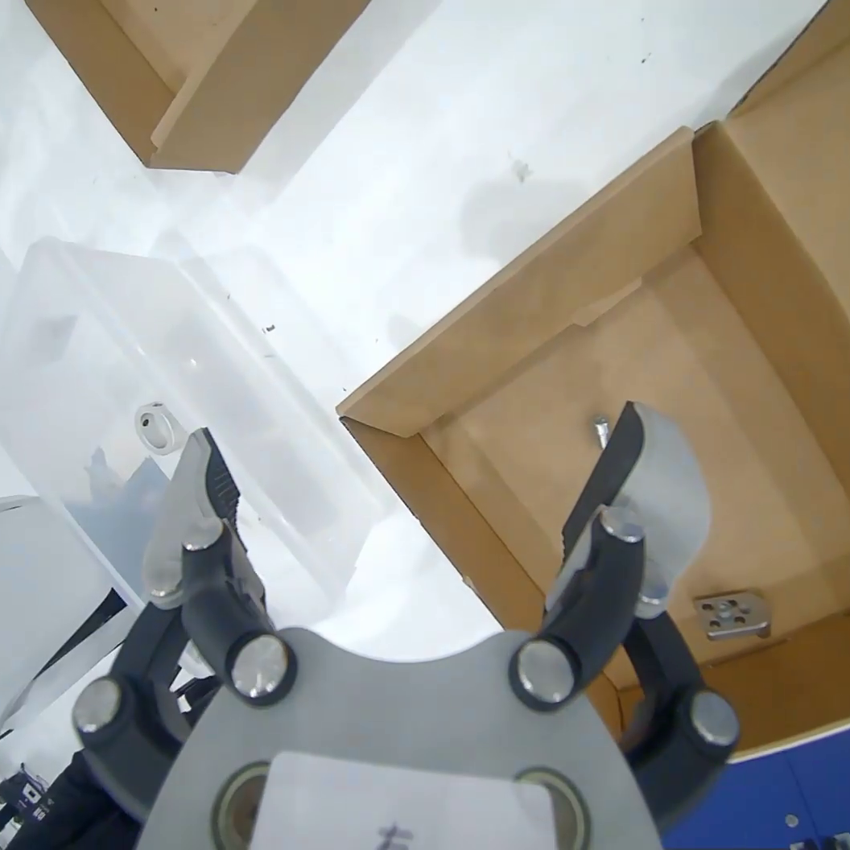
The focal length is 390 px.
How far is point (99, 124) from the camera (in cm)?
29.2
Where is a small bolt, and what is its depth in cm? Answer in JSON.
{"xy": [599, 427], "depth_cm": 24.3}
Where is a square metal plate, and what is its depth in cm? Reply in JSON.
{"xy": [732, 616], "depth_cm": 24.0}
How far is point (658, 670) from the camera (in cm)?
7.2
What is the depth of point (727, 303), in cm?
20.9
